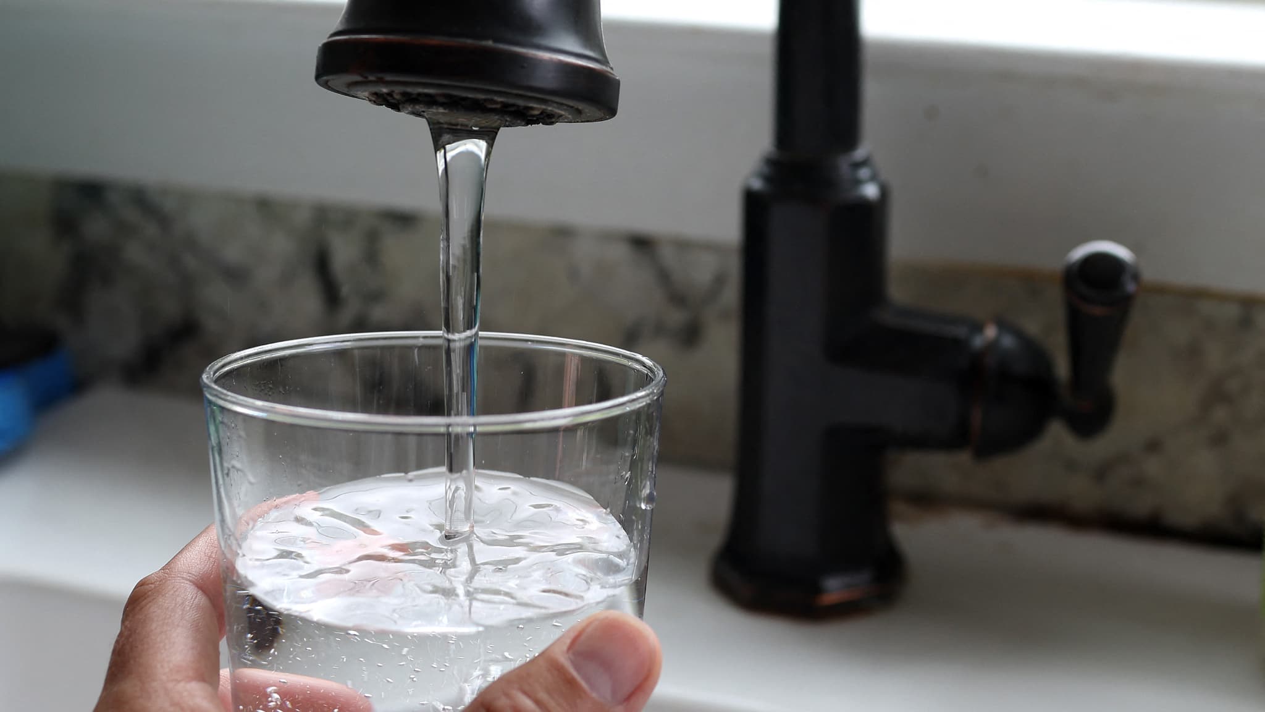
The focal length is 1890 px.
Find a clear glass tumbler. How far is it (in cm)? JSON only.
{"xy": [381, 511], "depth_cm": 38.4}
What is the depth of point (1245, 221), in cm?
57.0
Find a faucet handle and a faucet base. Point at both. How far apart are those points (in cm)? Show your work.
Faucet handle: pixel (1096, 329), depth ~ 52.7 cm
Faucet base: pixel (813, 589), depth ~ 55.7 cm
Gap in the image plane ~ 10.7 cm
Depth gap = 55.7 - 52.7 = 3.0 cm
Total distance = sqrt(gap in the image plane**2 + depth gap**2) = sqrt(10.7**2 + 3.0**2) = 11.1 cm
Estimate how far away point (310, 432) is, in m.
0.361
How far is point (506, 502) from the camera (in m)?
0.393
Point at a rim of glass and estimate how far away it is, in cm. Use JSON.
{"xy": [429, 422], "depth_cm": 35.0}
